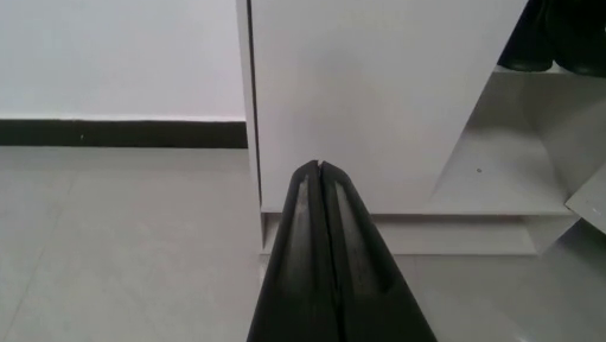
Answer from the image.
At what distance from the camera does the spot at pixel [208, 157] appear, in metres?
0.86 metres.
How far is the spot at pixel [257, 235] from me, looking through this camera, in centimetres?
75 centimetres.
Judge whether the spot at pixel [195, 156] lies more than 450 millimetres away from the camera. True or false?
True.
